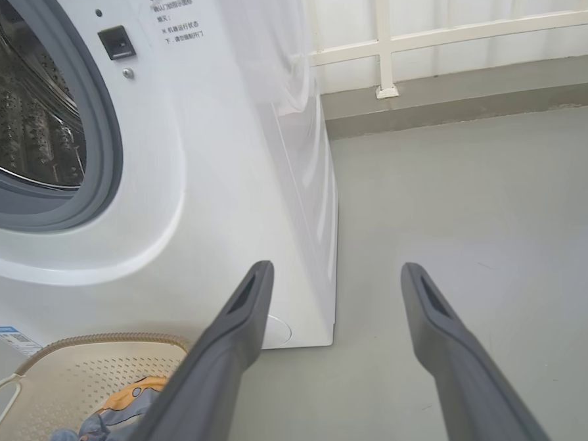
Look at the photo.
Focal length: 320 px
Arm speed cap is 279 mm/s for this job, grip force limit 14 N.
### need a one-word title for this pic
Laundry

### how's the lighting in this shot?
Bright, daylight-looking

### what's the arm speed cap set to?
279 mm/s

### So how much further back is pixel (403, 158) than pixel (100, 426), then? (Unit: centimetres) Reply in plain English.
It's 45.7 cm deeper.

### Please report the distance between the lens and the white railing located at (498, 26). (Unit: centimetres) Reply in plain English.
Estimated at 86.2 cm.

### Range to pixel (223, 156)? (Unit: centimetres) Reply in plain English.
Looks like 28.4 cm.

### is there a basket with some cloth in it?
Yes, a beige basket has orange and blue-grey cloth in it.

